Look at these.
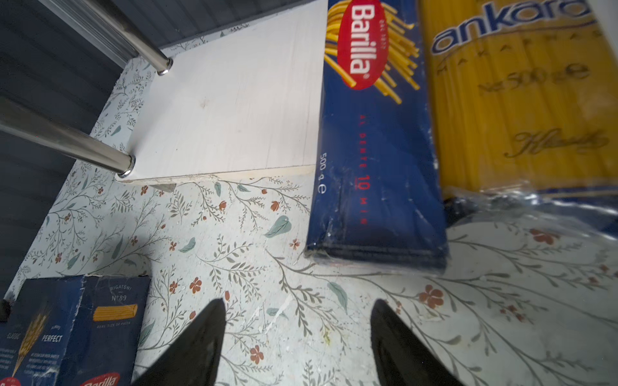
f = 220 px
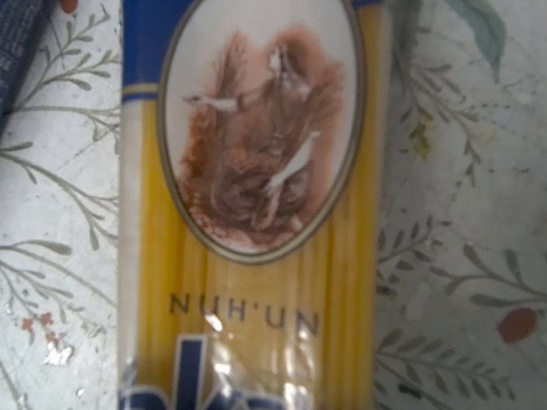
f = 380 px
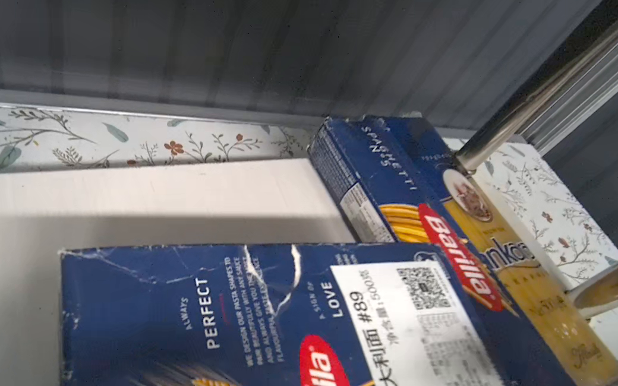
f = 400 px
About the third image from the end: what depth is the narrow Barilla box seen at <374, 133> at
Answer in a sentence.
The narrow Barilla box seen at <374, 133> has a depth from the camera of 11.9 cm.
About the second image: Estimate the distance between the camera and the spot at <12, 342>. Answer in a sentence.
The depth of the spot at <12, 342> is 10.8 cm.
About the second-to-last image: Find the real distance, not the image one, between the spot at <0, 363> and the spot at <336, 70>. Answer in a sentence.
The vector from the spot at <0, 363> to the spot at <336, 70> has a length of 12.0 cm.
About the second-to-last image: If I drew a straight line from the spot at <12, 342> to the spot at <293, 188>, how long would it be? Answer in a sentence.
The 3D distance between the spot at <12, 342> and the spot at <293, 188> comes to 10.1 cm.
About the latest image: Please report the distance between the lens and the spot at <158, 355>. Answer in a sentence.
The distance between the lens and the spot at <158, 355> is 13.2 cm.
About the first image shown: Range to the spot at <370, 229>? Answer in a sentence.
From the lens, the spot at <370, 229> is about 10.7 cm away.
